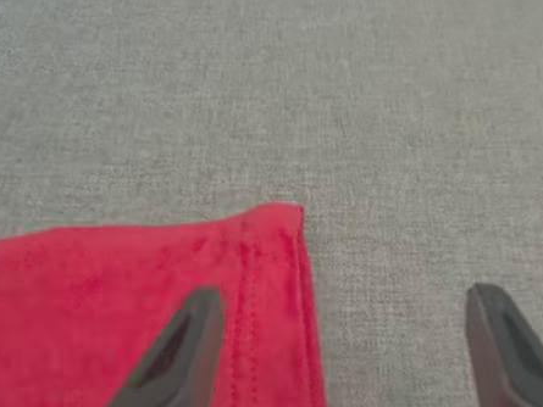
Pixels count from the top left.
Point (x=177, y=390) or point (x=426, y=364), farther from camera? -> Point (x=426, y=364).
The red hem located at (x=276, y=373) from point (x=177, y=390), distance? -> Around 2.4 inches.
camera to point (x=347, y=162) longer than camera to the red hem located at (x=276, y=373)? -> Yes.
